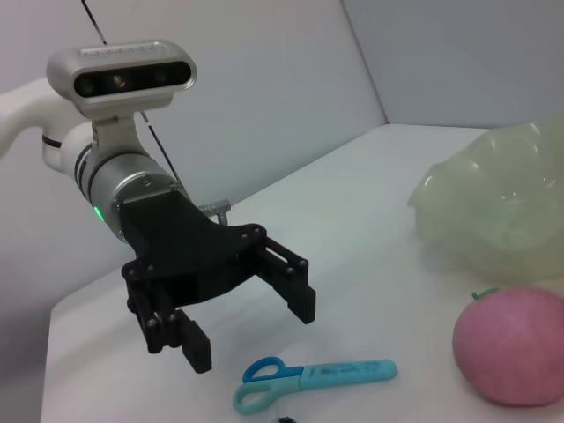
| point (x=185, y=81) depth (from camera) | 32.4 centimeters. |
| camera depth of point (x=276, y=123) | 85.3 centimeters. |
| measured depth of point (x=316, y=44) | 83.9 centimeters. |
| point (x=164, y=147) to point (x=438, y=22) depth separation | 14.9 centimeters. |
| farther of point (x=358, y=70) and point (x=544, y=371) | Point (x=358, y=70). |
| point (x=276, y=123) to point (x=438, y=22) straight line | 29.3 centimeters. |
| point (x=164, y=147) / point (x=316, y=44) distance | 28.7 centimeters. |
